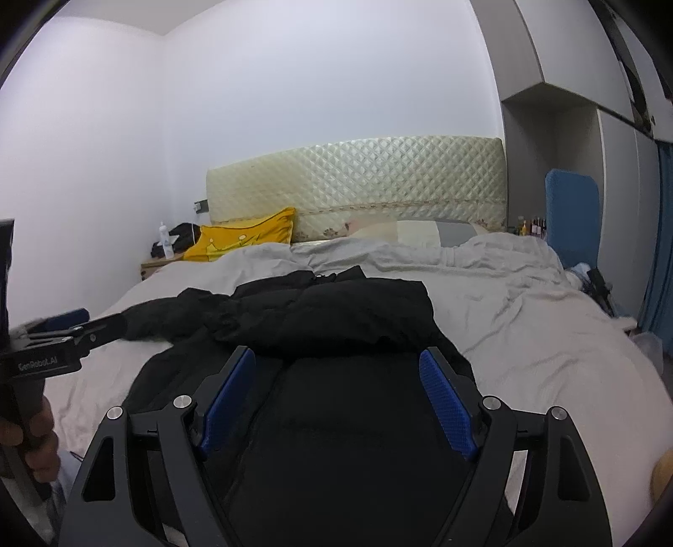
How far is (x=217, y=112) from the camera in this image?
4.245 feet

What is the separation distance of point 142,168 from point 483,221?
84.80 inches

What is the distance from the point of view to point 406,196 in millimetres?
1220

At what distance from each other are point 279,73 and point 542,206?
171.0 centimetres

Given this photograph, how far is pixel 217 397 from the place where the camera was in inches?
3.03

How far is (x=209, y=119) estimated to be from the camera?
132.1 centimetres

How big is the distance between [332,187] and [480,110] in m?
0.96

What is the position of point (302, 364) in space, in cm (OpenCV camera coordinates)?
(-5.1, 12.9, 38.7)

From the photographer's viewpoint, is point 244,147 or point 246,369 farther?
point 244,147

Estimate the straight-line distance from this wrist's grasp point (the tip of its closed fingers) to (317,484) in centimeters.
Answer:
16.5

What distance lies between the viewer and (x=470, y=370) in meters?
0.32

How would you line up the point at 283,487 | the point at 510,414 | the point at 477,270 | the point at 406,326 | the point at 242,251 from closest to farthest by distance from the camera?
the point at 510,414, the point at 283,487, the point at 406,326, the point at 477,270, the point at 242,251

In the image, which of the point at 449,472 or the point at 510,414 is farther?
the point at 449,472

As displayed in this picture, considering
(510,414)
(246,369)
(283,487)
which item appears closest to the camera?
(510,414)

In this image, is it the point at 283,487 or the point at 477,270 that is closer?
the point at 283,487

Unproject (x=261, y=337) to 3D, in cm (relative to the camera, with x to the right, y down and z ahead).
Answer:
(-12.1, 9.2, 40.8)

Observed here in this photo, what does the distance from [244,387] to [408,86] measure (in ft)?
4.97

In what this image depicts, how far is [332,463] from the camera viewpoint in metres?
0.21

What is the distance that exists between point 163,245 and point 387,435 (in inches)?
61.04

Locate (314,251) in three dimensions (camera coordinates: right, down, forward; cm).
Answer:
(-7.1, -10.4, 90.0)

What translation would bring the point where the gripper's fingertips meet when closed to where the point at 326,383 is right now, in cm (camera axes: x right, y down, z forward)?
(-1.4, 10.3, 20.9)

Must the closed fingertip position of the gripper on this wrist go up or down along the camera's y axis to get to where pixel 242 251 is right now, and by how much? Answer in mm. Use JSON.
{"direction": "up", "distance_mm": 151}

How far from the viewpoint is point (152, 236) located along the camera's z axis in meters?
1.47

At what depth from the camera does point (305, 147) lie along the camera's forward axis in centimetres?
124.9

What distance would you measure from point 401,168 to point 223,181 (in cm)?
102.6

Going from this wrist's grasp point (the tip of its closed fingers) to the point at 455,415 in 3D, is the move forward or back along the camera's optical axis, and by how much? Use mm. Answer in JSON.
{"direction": "back", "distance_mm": 56}

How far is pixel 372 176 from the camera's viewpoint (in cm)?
123.0
